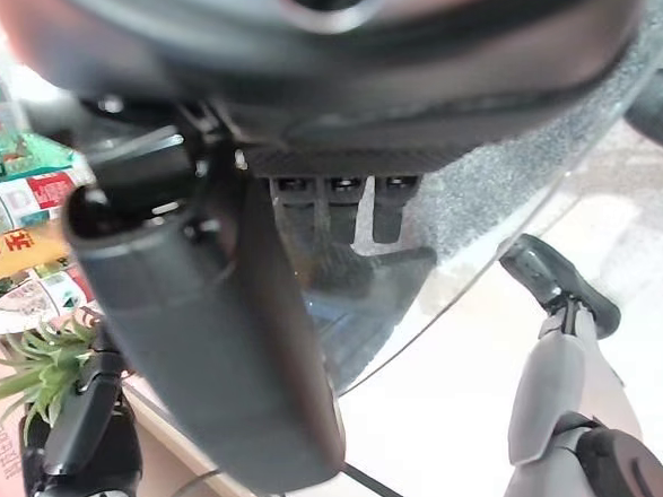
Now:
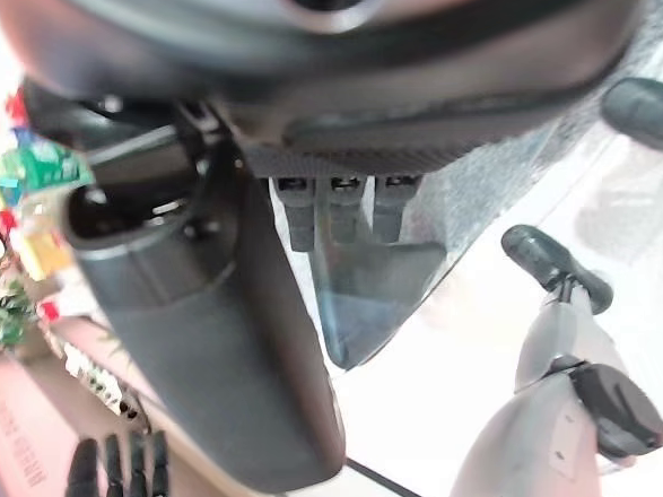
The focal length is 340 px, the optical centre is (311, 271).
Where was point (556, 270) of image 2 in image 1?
[558, 289]
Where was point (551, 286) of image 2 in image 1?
[552, 306]
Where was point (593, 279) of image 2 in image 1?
[599, 300]
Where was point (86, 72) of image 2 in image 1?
on the gripper
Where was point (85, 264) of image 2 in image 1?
on the gripper
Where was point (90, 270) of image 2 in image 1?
on the gripper
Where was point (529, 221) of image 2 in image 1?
[530, 231]
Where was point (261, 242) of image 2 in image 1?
on the gripper
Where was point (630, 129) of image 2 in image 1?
[657, 131]
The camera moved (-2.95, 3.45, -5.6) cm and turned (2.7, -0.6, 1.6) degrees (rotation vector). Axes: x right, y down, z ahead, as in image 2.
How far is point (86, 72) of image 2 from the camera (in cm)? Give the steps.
In image 1: it moves with the camera, so can't triangulate
Depth by eye ≈ 4.2 cm
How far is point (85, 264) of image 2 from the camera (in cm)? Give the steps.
In image 1: it moves with the camera, so can't triangulate
Depth by eye ≈ 5.1 cm
